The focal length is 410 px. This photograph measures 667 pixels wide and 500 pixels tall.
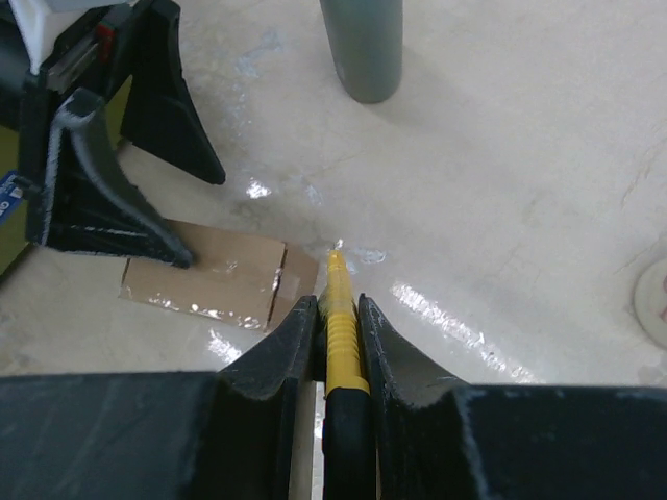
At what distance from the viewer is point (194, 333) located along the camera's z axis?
374mm

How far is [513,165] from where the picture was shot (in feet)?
1.186

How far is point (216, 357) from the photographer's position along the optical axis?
36.7 cm

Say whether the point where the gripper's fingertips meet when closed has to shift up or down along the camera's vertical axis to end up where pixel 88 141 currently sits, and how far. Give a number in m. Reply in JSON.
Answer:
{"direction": "up", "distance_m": 0.067}

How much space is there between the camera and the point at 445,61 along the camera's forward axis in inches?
15.27

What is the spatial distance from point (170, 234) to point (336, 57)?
21.9 cm

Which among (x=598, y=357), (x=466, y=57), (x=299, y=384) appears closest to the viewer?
(x=299, y=384)

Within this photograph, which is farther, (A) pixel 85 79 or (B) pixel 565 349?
(B) pixel 565 349

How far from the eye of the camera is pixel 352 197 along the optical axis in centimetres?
37.6

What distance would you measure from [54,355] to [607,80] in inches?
22.57

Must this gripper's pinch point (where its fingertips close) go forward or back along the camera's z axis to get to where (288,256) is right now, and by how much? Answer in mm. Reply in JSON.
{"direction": "forward", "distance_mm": 120}

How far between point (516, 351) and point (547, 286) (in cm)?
6.0

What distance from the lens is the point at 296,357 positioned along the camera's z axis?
0.293 ft

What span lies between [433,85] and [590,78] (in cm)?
14.0

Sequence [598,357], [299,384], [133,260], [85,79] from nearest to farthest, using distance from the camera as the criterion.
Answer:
[299,384], [85,79], [133,260], [598,357]

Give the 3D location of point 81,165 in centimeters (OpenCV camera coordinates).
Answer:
(-11.4, -4.0, 17.8)

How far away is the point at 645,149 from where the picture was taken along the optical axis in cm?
34.8

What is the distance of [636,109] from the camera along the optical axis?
1.166 ft

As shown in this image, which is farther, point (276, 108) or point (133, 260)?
point (276, 108)

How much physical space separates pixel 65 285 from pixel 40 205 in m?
0.245

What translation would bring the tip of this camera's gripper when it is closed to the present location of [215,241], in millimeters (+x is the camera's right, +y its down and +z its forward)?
(-84, -28, 127)

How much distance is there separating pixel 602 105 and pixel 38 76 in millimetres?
411

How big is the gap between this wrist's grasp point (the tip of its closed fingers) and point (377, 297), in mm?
211

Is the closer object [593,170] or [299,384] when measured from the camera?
[299,384]

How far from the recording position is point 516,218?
1.158 ft

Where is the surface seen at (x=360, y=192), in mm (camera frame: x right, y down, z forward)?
(17, -59, 376)

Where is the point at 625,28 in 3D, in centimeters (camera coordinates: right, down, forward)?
(25.9, -20.8, 37.0)
